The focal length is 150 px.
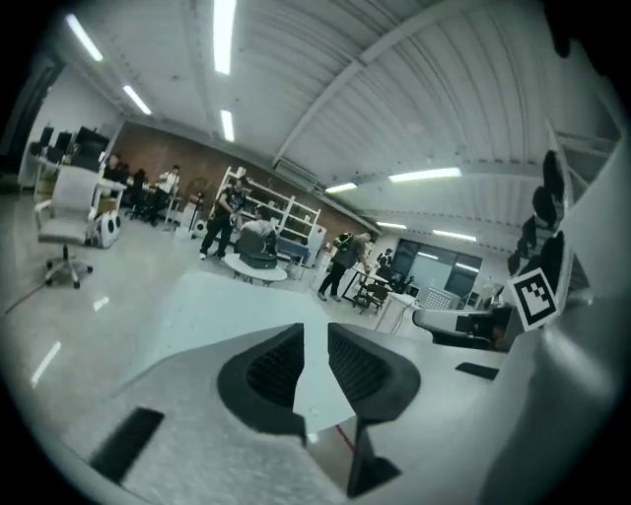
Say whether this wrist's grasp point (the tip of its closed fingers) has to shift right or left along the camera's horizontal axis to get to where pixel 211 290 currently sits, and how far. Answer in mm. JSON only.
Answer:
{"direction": "left", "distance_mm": 459}

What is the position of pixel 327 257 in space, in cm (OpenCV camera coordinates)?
(48.5, 27.0, 549.0)

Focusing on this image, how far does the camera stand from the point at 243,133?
2.979 m

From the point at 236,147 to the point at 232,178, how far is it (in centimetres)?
100.5

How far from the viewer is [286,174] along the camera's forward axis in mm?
4213

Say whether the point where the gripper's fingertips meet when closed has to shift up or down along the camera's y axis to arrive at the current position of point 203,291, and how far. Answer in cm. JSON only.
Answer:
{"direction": "down", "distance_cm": 11.8}

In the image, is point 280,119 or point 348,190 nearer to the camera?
point 280,119

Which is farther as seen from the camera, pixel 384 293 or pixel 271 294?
pixel 384 293

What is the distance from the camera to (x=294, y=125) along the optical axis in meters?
2.304

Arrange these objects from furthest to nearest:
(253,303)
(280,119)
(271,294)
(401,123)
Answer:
(280,119) > (401,123) > (271,294) > (253,303)

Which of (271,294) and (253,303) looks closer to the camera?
(253,303)

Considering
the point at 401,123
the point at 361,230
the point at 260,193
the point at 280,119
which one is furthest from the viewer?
the point at 361,230

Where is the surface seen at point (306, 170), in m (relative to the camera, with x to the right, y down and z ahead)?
(-0.260, -2.434, 4.158)

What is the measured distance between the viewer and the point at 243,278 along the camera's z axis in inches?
89.81

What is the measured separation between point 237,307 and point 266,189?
404.5 centimetres

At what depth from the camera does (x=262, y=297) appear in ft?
2.314

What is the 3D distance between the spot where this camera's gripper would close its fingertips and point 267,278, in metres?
0.906

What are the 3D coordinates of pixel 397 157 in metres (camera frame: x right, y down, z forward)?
(1.432, -1.613, 2.119)

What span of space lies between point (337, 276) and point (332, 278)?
10.6 centimetres

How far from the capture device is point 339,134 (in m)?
2.180

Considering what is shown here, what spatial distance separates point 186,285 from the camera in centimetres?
50.3

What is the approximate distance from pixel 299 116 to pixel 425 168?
2323mm

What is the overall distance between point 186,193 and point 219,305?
470.2 cm

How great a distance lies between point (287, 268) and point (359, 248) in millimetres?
1944

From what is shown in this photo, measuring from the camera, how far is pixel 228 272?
7.400 ft

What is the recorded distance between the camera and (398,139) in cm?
172.3

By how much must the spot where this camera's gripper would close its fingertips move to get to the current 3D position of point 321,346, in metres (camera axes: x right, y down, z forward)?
(0.019, 0.307, 0.390)
